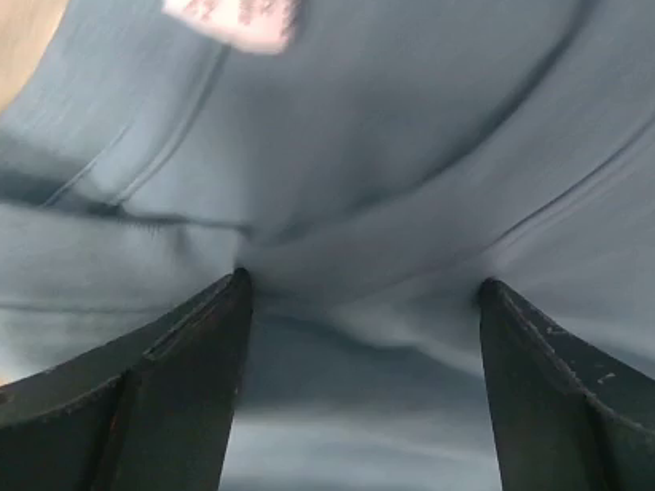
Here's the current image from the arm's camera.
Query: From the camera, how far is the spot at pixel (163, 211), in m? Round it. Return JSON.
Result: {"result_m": 0.15}
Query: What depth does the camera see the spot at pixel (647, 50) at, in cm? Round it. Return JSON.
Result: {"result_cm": 10}
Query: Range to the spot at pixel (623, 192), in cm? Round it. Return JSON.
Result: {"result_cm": 12}
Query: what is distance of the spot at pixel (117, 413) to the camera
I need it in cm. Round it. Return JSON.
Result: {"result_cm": 8}
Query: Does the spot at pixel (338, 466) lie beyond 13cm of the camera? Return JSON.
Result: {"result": true}
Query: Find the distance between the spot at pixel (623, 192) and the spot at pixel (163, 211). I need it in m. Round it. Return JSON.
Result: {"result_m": 0.10}
